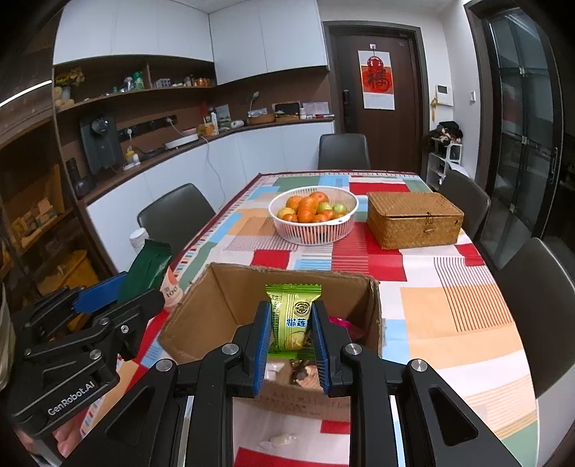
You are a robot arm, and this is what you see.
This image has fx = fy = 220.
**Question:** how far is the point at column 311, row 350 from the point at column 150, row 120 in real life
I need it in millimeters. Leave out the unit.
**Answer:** 1928

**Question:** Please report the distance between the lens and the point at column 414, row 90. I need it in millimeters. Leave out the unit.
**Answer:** 1588

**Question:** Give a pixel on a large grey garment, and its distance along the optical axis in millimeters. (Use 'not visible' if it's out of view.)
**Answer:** not visible

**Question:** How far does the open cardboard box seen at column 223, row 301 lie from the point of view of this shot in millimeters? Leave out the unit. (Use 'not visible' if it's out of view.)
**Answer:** 342

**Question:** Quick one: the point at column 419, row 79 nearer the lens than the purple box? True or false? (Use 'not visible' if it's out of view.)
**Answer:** not visible

